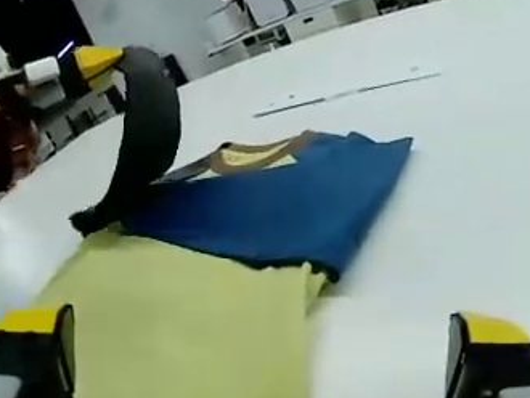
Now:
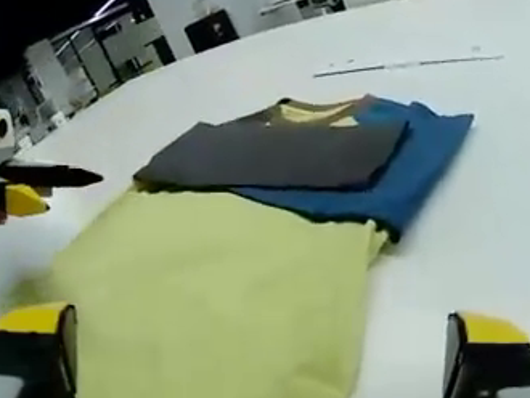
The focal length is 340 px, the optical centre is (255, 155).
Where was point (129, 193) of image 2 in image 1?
[81, 252]
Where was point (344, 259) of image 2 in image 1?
[283, 305]
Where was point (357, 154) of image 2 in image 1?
[295, 193]
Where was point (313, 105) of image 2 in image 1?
[253, 146]
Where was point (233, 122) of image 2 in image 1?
[177, 171]
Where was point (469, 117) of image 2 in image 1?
[408, 141]
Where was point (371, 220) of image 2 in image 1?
[307, 263]
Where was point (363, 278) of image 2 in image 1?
[303, 323]
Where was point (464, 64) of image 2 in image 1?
[404, 86]
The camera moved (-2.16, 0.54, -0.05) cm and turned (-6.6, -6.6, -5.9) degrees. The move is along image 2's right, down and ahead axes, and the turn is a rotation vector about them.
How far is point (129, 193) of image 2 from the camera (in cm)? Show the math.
Same point in image 1: (81, 252)
Lens distortion: too large to triangulate
Depth ≈ 40.1 cm
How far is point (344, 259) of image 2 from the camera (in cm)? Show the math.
Same point in image 1: (283, 305)
Lens distortion: too large to triangulate
Depth ≈ 18.5 cm
